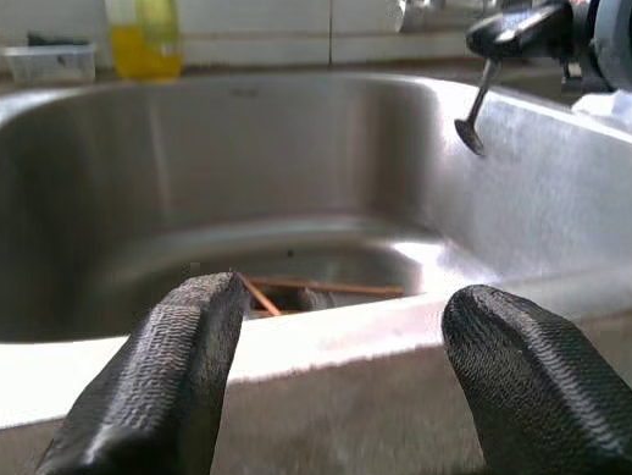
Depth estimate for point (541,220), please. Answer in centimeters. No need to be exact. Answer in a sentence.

The scene depth at point (541,220) is 45 cm.

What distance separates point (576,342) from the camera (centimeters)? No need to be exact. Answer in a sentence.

Relative to the camera, point (576,342) sits at a depth of 7 cm.

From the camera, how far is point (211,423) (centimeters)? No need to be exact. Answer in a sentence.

Point (211,423) appears at a camera distance of 8 cm.

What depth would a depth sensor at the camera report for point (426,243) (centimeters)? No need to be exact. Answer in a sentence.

In camera coordinates, point (426,243) has a depth of 59 cm.

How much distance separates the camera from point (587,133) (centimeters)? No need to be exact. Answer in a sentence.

Point (587,133) has a depth from the camera of 40 cm.

